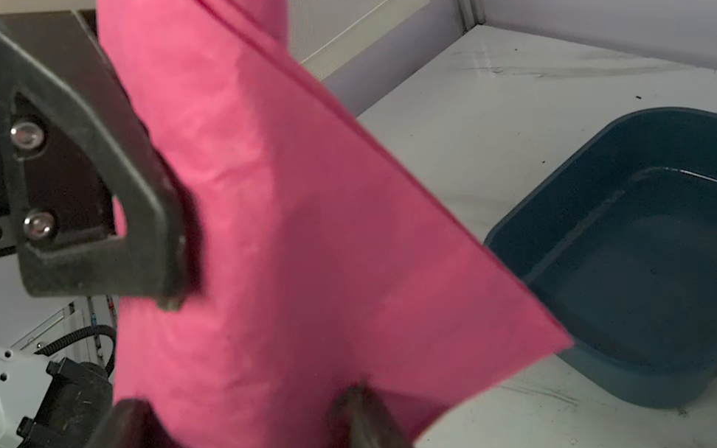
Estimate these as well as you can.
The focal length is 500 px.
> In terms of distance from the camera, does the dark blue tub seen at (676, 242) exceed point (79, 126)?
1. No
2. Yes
2
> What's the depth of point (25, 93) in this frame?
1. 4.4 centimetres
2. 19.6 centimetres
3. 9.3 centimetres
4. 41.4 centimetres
3
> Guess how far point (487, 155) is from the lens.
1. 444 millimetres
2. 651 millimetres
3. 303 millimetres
2
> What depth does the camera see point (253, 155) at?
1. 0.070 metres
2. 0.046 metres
1
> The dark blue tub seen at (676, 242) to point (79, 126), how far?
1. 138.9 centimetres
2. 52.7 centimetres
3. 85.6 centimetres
2
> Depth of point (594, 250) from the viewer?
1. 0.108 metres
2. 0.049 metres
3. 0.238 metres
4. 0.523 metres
4
